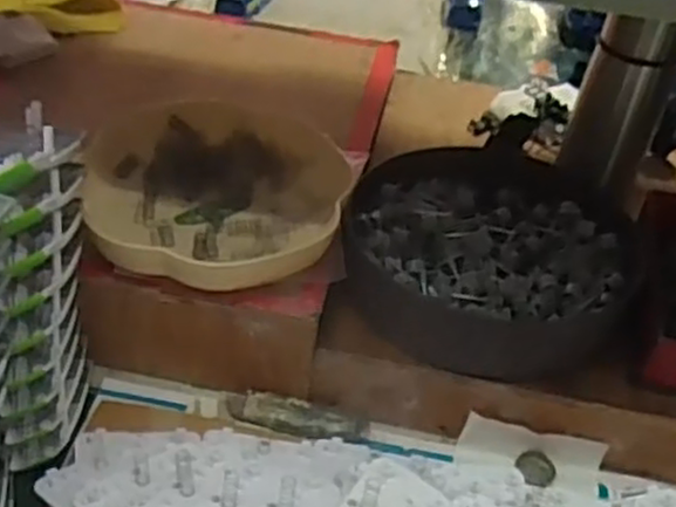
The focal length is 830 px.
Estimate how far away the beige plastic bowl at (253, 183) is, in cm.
62.9
